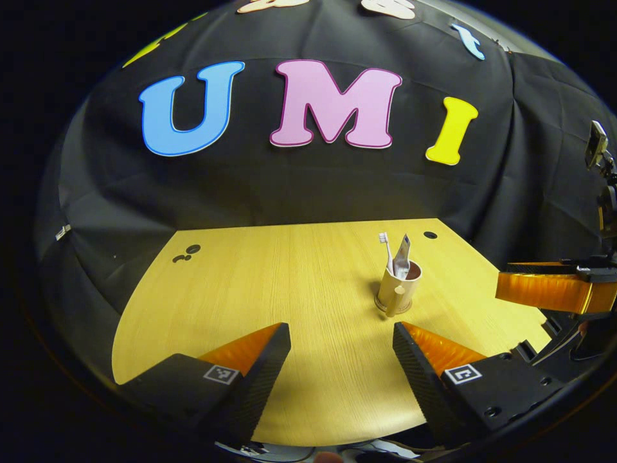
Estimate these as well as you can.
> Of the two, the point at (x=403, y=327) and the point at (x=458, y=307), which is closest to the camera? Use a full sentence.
In the depth comparison of the point at (x=403, y=327) and the point at (x=458, y=307), the closer one is the point at (x=403, y=327).
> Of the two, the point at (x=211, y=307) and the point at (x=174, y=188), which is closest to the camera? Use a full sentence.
In the depth comparison of the point at (x=211, y=307) and the point at (x=174, y=188), the closer one is the point at (x=211, y=307).
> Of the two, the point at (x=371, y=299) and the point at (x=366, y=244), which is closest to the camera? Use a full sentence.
In the depth comparison of the point at (x=371, y=299) and the point at (x=366, y=244), the closer one is the point at (x=371, y=299).
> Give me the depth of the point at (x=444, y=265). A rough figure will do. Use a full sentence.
The point at (x=444, y=265) sits 20 inches from the camera.
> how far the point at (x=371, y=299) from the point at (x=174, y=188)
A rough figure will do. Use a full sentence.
From the point at (x=371, y=299) to the point at (x=174, y=188) it is 27 inches.
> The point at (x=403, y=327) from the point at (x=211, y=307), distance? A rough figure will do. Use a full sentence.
From the point at (x=403, y=327) to the point at (x=211, y=307) it is 17 inches.
